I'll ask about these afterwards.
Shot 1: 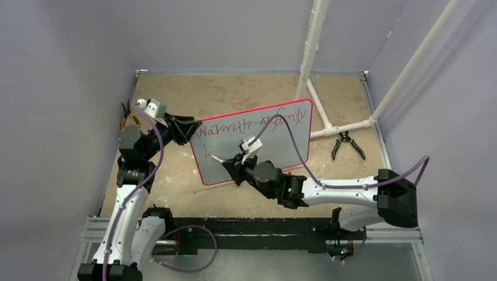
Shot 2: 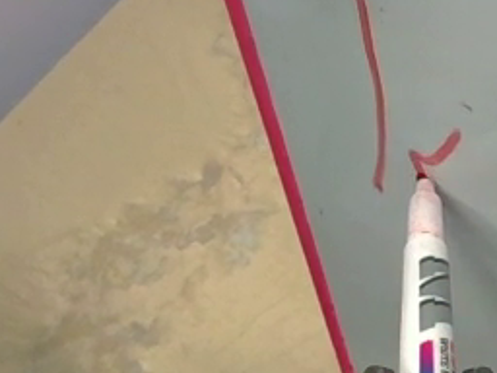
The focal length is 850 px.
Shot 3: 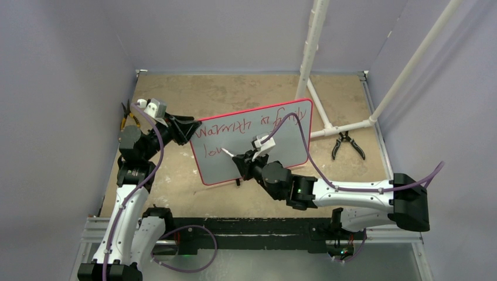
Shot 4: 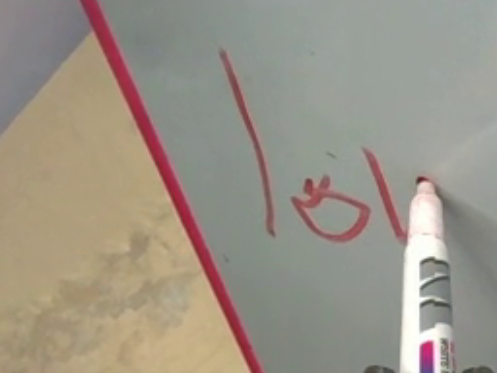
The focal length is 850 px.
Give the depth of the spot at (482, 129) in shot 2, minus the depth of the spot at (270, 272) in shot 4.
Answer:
-88 mm
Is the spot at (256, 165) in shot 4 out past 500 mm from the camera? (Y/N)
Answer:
N
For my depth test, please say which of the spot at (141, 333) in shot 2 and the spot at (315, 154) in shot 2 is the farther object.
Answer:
The spot at (141, 333) in shot 2
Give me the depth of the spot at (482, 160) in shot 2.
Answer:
192 mm
